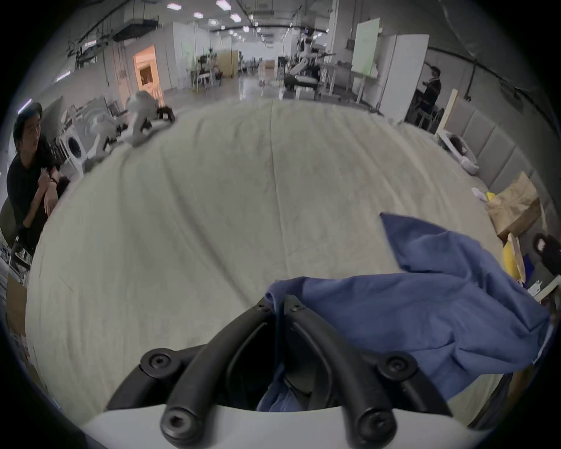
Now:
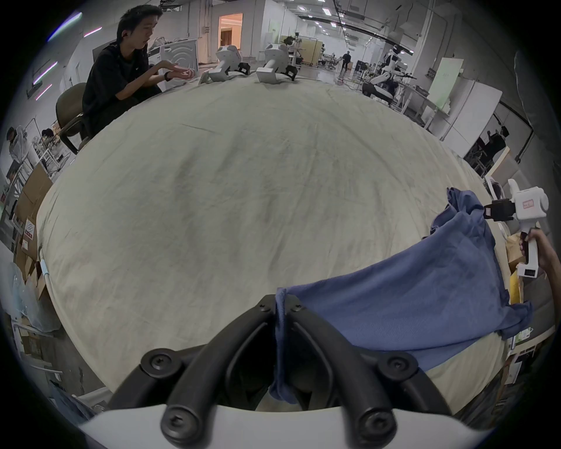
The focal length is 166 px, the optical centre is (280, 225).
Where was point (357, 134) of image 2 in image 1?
[188, 204]
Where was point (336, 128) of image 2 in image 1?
[151, 216]
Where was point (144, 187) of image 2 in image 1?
out of view
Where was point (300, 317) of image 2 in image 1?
on the gripper
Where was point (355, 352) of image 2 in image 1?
on the gripper
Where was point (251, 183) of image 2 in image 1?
out of view
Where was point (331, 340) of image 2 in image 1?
on the gripper
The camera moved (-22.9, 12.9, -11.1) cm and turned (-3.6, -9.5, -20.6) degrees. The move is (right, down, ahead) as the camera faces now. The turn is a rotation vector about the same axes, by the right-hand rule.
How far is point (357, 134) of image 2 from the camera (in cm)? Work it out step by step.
In image 1: (188, 204)
Lens distortion: too large to triangulate
Depth ≈ 30.0 cm
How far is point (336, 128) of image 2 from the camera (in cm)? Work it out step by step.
In image 1: (151, 216)
Lens distortion: too large to triangulate
Depth ≈ 29.4 cm
